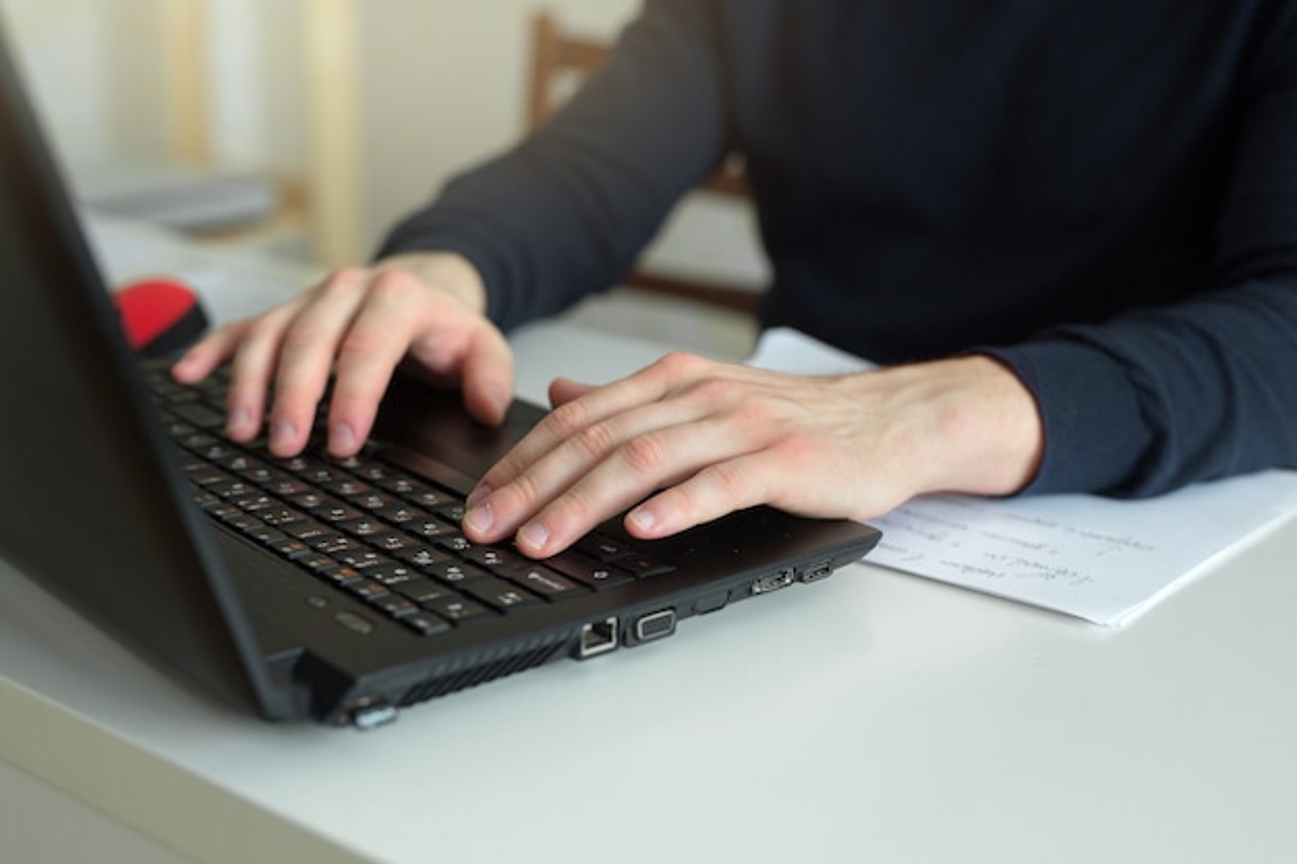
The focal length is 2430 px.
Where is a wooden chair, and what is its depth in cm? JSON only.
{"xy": [550, 94], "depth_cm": 197.7}
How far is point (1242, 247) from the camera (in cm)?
124.7
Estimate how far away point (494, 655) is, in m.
0.88
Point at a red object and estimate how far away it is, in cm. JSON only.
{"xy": [160, 315], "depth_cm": 127.6}
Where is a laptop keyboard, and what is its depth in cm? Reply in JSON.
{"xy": [373, 525], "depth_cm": 96.7}
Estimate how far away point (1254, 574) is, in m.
1.06
